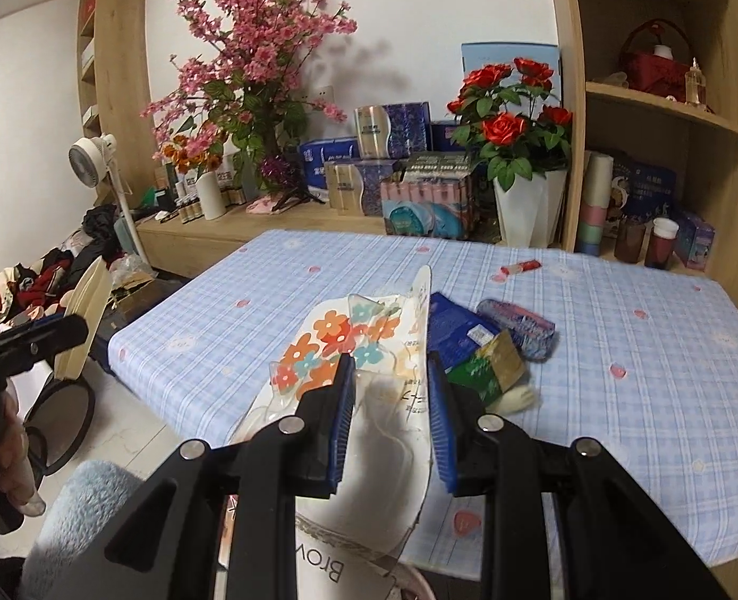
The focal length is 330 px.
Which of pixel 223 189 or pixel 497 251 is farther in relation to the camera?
pixel 223 189

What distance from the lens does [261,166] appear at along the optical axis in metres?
1.132

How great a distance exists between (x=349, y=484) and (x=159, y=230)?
5.353ft

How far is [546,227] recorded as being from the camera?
62.8 cm

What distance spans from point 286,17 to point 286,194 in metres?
0.661

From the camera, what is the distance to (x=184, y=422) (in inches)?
14.67

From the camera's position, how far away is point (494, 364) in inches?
12.57

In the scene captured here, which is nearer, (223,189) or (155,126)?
(223,189)

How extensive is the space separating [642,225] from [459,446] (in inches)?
30.36

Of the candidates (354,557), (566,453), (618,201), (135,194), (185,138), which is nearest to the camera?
(566,453)

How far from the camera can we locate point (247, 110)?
3.046 feet

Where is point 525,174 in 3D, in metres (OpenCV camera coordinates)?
(0.277, -0.222, 0.503)

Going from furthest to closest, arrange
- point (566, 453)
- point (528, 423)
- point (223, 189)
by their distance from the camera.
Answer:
point (223, 189)
point (528, 423)
point (566, 453)

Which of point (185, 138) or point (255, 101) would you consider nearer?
point (255, 101)

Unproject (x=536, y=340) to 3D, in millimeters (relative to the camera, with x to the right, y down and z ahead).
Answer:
(206, 52, 365)

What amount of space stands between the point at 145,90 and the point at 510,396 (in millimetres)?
2380

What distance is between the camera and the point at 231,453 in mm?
74

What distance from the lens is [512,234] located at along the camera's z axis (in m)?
0.668

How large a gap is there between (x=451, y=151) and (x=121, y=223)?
174.7cm

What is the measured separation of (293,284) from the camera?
62.1cm

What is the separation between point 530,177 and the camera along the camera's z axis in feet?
1.657

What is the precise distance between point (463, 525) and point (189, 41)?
79.83 inches

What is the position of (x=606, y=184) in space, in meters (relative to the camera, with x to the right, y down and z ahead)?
(0.483, -0.231, 0.509)
